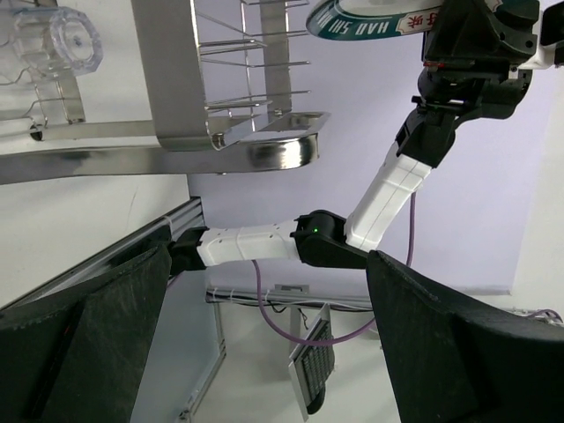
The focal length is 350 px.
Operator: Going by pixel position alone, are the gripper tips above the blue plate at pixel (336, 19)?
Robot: no
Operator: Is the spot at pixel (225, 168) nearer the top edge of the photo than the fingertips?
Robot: yes
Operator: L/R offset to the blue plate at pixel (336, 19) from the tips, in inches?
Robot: 2.2 in right
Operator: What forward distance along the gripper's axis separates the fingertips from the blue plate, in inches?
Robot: 10.9 in
